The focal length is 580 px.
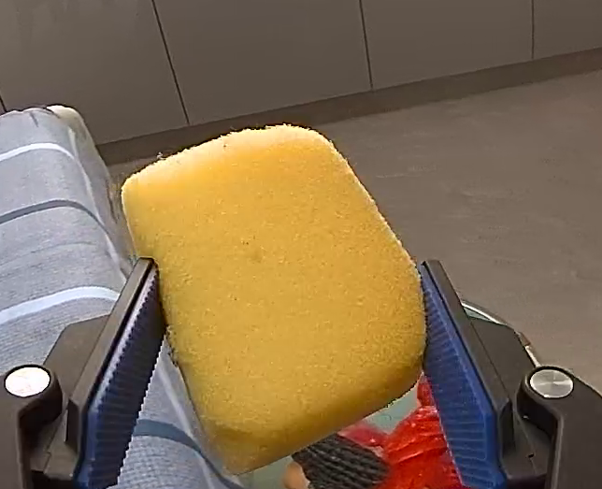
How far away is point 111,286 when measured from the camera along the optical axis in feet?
1.100

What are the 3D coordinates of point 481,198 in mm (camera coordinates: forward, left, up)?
(1058, -342, 79)

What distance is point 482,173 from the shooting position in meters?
1.111

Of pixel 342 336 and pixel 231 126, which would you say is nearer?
pixel 342 336

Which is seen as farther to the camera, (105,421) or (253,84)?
(253,84)

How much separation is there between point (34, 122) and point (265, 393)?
0.495 meters

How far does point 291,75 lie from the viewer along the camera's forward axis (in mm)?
1224

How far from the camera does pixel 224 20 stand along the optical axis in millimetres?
1124

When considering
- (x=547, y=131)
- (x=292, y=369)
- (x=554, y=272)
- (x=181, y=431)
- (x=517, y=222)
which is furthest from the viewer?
(x=547, y=131)

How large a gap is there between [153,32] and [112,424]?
1177 mm

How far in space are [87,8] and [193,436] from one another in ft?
3.471

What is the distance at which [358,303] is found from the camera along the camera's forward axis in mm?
113

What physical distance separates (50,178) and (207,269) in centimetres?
36.1

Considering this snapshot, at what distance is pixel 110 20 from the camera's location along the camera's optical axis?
1096mm

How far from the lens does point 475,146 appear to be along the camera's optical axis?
1.180 m

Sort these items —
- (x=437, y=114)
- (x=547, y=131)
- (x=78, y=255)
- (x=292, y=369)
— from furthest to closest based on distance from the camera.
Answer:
1. (x=437, y=114)
2. (x=547, y=131)
3. (x=78, y=255)
4. (x=292, y=369)

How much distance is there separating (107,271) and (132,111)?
0.985 m

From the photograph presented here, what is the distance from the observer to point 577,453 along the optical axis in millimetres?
65

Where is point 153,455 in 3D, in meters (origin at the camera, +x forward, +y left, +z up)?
(0.238, 0.063, -0.095)

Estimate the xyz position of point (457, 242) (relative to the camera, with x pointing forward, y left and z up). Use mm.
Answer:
(994, -274, -2)

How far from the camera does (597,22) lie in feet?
3.915

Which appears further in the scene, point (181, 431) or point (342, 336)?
point (181, 431)
